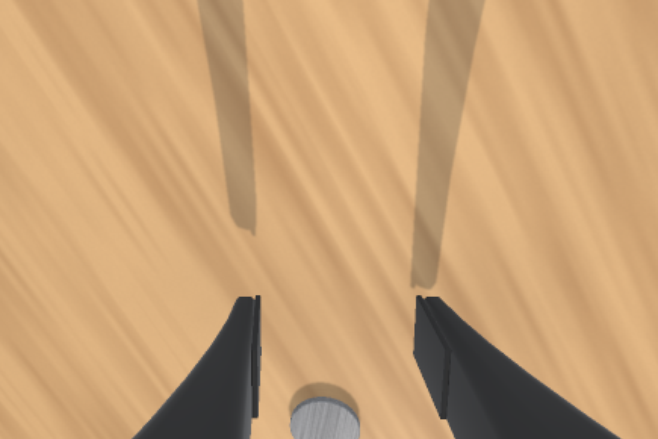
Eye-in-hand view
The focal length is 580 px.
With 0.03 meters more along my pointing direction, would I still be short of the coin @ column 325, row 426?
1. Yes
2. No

2

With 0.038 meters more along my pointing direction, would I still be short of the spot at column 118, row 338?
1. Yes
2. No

2

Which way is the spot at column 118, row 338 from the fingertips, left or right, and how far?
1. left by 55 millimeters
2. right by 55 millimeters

1

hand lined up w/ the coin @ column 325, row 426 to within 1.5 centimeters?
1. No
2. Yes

1

